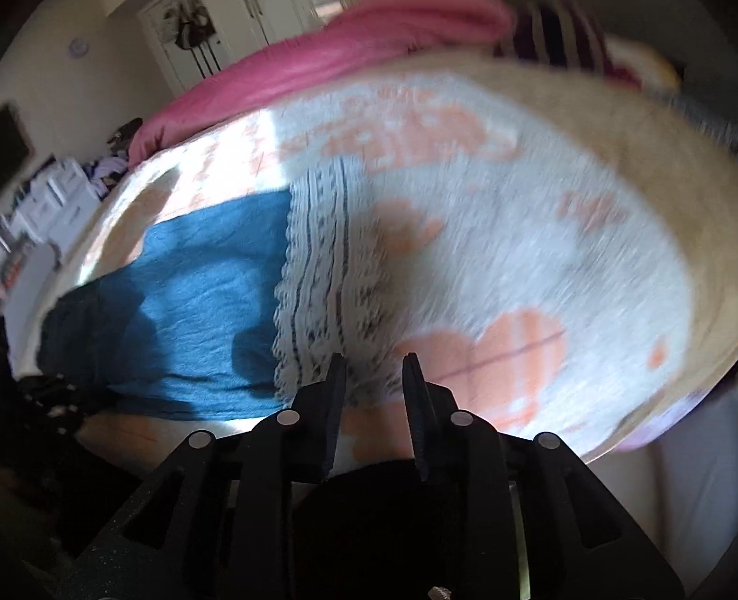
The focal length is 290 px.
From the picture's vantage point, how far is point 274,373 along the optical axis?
0.526 ft

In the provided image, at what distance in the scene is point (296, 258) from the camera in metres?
0.205

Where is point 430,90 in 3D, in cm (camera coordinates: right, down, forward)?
(9.6, -32.7, 36.5)

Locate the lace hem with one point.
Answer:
[314,275]

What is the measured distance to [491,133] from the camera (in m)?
0.270

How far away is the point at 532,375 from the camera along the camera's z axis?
133 millimetres

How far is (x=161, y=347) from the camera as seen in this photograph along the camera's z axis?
195 mm

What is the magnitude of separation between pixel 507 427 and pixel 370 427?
7.3cm

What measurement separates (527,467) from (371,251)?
16.0 cm

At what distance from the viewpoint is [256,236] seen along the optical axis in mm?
236

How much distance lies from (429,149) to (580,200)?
6.16 inches

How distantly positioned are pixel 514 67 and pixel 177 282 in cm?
81.9

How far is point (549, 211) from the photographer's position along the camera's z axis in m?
0.181

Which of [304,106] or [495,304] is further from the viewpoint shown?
[304,106]

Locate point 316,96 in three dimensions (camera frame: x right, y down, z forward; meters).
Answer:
(-0.120, -0.456, 0.536)

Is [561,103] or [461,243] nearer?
[461,243]

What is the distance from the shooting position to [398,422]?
14.6 centimetres

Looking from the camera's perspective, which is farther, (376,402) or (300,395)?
(376,402)
